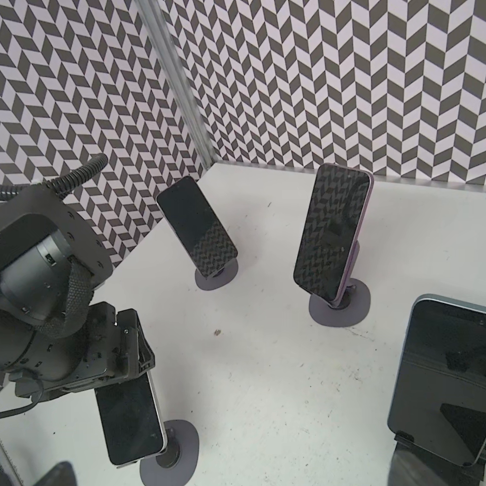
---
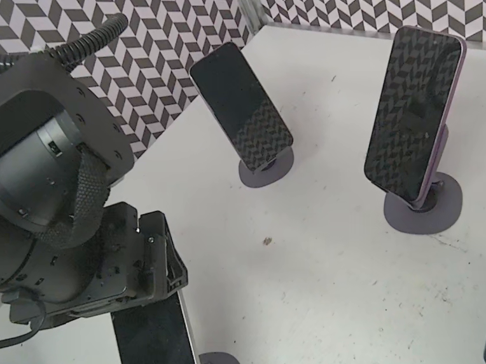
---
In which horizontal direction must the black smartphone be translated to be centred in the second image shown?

left

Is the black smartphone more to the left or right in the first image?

right

